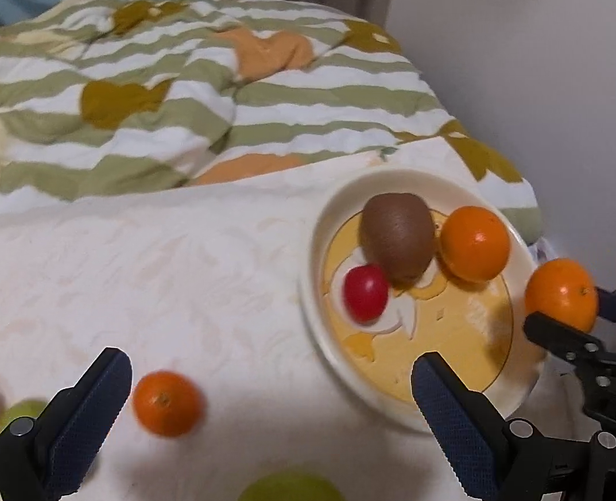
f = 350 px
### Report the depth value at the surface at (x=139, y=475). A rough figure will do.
That's 6in.

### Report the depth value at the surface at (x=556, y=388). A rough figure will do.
That's 9in.

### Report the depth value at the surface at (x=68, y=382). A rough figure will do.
That's 7in.

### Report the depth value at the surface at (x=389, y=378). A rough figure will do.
That's 8in.

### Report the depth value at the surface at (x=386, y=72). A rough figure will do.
That's 30in.

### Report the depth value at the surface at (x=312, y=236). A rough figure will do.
That's 9in.

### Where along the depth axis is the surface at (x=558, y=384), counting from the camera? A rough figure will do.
About 9in.

